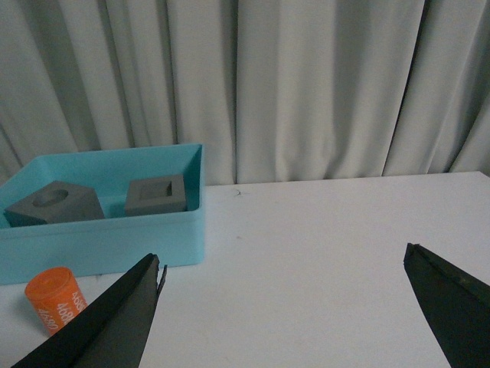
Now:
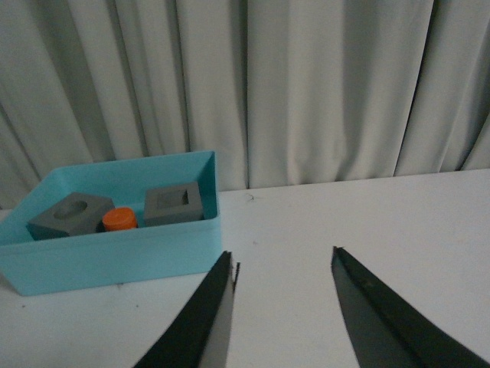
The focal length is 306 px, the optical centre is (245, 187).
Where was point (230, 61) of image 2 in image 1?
[219, 53]
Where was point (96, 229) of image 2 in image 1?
[76, 218]
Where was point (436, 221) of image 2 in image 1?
[422, 221]
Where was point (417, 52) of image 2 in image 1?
[408, 51]
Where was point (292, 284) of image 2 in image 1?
[273, 279]
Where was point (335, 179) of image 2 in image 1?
[324, 176]
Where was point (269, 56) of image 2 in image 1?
[259, 49]
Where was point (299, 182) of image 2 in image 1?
[287, 178]
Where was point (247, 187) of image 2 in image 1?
[235, 182]
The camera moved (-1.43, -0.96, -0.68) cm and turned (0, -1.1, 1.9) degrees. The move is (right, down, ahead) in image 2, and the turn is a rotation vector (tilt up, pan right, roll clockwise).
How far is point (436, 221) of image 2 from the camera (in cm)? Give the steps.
Match in image 1: (422, 221)
Lens distortion: small
With the camera's turn undone = (422, 221) rotated by (0, 1.1, -1.9) degrees = (431, 215)
Shift in y = 215 − 221 = -6 px, too small to triangulate
Estimated depth ≈ 53.7 cm
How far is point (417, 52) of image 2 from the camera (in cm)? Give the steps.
Match in image 1: (408, 51)
Lens distortion: small
With the camera's turn undone = (408, 51) rotated by (0, 1.1, -1.9) degrees = (411, 44)
Shift in y = 44 − 52 = -8 px, too small to triangulate
Estimated depth ≈ 50.8 cm
